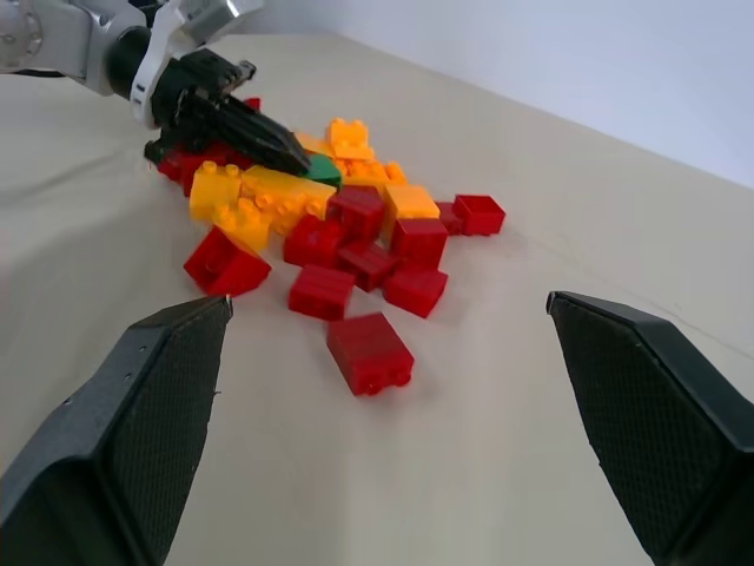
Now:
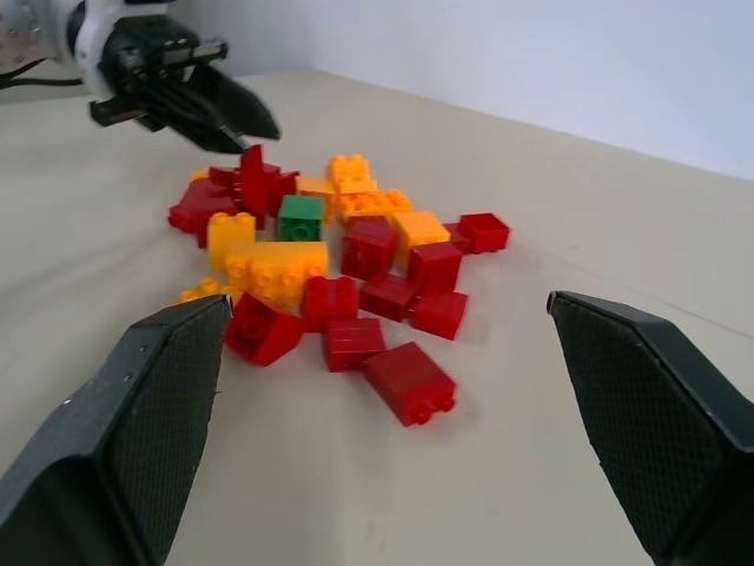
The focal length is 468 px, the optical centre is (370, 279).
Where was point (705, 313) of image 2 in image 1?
[693, 323]
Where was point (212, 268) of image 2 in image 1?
[193, 215]
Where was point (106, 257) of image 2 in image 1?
[87, 193]
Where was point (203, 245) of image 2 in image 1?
[187, 193]
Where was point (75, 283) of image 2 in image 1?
[50, 214]
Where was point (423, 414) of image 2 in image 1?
[374, 386]
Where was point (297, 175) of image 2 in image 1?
[295, 132]
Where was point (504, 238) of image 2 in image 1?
[499, 223]
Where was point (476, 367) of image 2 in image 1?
[442, 347]
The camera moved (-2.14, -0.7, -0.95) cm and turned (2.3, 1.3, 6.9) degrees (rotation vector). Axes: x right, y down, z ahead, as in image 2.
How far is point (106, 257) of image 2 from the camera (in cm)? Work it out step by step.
In image 1: (87, 193)
Lens distortion: small
Without the rotation = (87, 193) rotated by (-2.3, -1.3, -6.9) degrees = (67, 247)
Shift in x = 67 − 106 = -39 px
Pixels from centre = 67 − 370 = -303 px
Depth = (focal length × move right − pixels from centre × move ahead) / shift = (468 × (-2.14) − (-303) × (-0.95)) / (-39) = (-1001.52 − 287.85) / (-39) = -1289.37 / (-39) = 33.1 cm
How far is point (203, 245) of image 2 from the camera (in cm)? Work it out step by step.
In image 1: (187, 193)
Lens distortion: small
Without the rotation = (187, 193) rotated by (-2.3, -1.3, -6.9) degrees = (168, 235)
Shift in x = 168 − 203 = -35 px
Pixels from centre = 168 − 370 = -202 px
Depth = (focal length × move right − pixels from centre × move ahead) / shift = (468 × (-2.14) − (-202) × (-0.95)) / (-35) = (-1001.52 − 191.9) / (-35) = -1193.42 / (-35) = 34.1 cm
